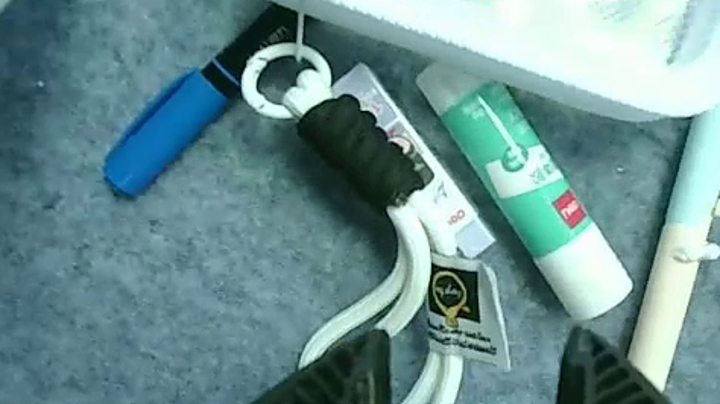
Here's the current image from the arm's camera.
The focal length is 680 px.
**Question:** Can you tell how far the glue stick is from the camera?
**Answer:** 7 in.

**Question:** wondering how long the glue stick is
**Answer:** 3 in.

